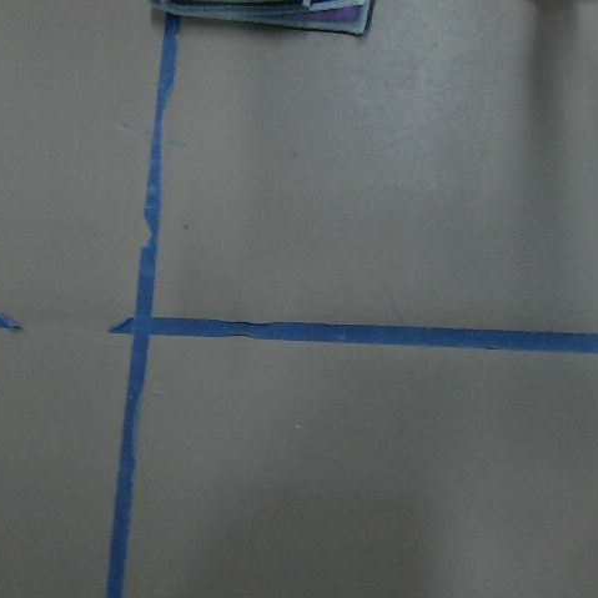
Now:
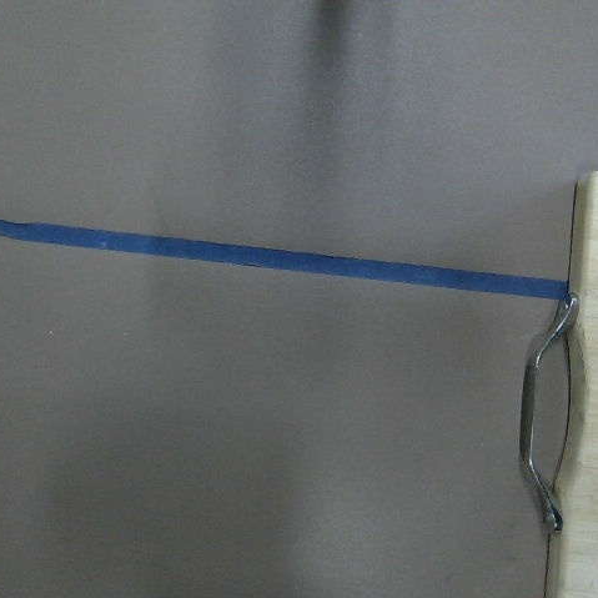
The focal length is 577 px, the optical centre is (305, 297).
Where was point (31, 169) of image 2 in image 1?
[268, 272]
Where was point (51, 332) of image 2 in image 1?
[298, 426]
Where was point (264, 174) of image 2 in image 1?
[492, 258]
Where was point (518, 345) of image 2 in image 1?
out of view
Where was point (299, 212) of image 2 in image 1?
[532, 293]
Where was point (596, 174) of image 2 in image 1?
out of view
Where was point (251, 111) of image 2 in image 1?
[473, 199]
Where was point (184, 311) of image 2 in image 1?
[426, 398]
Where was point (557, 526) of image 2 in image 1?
out of view
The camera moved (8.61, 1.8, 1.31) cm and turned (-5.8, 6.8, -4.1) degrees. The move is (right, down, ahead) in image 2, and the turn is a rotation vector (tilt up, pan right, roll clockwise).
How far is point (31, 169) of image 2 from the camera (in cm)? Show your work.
Match in image 1: (268, 272)
Lens distortion: small
Corrected for the turn = (268, 272) rotated by (5.8, -6.8, 4.1) degrees = (202, 207)
Shift in x = 202 - 31 = 171 px
Pixels from centre = 202 - 305 = -103 px
Depth = (focal length * move right - pixels from centre * move ahead) / shift = (577 * 8.61 - (-103) * 1.31) / 171 = (4967.97 - (-134.93)) / 171 = 5102.9 / 171 = 29.8 cm
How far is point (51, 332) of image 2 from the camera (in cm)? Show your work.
Match in image 1: (298, 426)
Lens distortion: small
Corrected for the turn = (298, 426) rotated by (5.8, -6.8, 4.1) degrees = (223, 363)
Shift in x = 223 - 51 = 172 px
Pixels from centre = 223 - 305 = -82 px
Depth = (focal length * move right - pixels from centre * move ahead) / shift = (577 * 8.61 - (-82) * 1.31) / 172 = (4967.97 - (-107.42)) / 172 = 5075.39 / 172 = 29.5 cm
